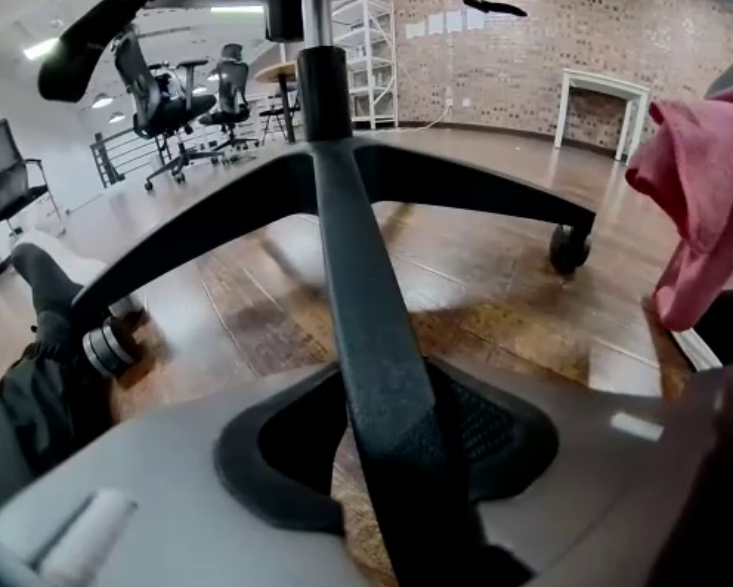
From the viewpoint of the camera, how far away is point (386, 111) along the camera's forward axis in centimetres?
278.9

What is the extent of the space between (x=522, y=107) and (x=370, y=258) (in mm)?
3250

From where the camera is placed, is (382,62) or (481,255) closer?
(481,255)

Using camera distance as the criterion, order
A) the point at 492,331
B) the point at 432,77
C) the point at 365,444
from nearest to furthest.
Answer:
the point at 365,444 → the point at 492,331 → the point at 432,77

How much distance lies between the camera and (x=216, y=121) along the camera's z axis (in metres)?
1.872

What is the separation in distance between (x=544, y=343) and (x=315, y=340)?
0.236 metres

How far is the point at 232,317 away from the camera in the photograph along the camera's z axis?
26.1cm

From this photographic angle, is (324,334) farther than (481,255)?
No

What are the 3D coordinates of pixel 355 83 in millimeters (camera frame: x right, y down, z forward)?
(-236, -3323, 2638)

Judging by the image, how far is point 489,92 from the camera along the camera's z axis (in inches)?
72.24

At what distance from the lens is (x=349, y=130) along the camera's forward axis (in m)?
0.182

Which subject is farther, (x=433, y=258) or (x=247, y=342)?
(x=433, y=258)

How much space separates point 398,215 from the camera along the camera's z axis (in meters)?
0.425

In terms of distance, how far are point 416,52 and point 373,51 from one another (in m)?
0.699

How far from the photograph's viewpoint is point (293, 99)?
2085 mm

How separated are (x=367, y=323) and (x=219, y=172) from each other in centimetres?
166.1

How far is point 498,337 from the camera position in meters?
0.207

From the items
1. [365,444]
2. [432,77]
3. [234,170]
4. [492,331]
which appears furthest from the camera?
[432,77]

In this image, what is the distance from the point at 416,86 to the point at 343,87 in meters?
3.594

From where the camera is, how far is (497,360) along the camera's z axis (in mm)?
191

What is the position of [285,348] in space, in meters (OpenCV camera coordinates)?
(-0.082, 0.057, 0.225)

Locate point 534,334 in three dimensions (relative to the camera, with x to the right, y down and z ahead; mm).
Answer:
(174, 49, 202)

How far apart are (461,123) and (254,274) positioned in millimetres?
3338
